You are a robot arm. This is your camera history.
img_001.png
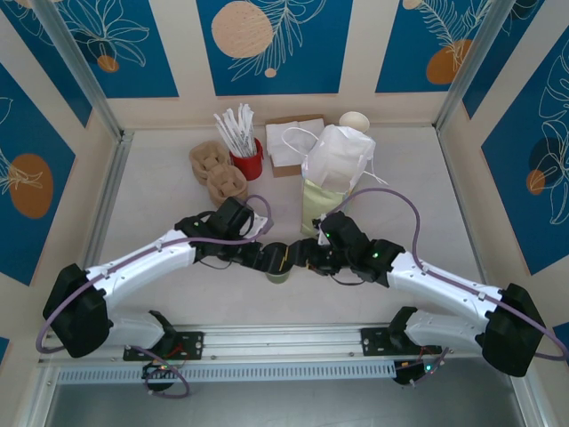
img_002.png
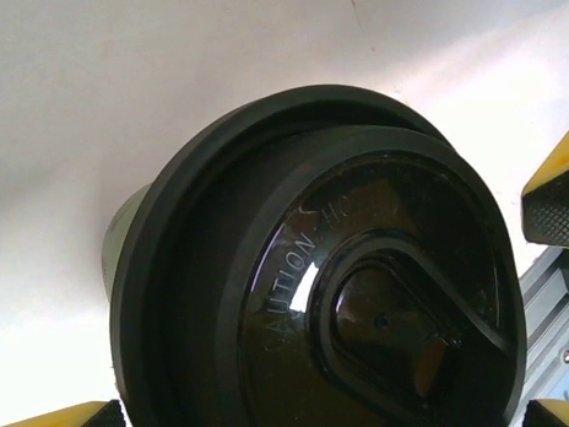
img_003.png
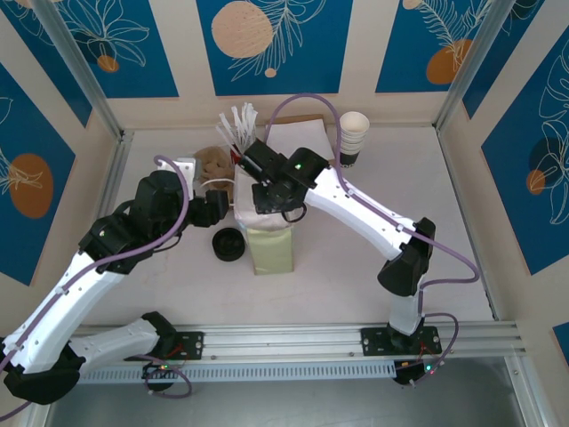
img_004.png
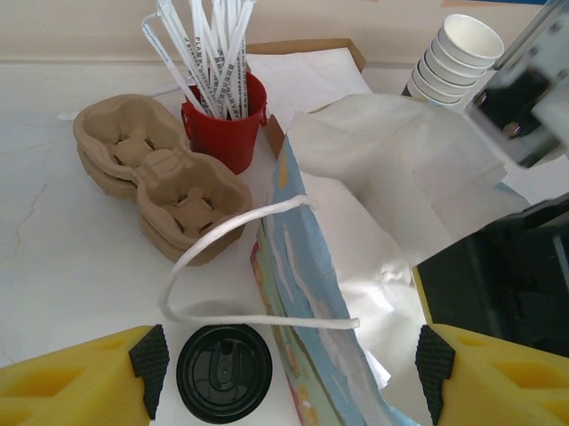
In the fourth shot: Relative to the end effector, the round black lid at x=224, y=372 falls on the left.
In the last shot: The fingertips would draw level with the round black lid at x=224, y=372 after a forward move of 16.9 cm.
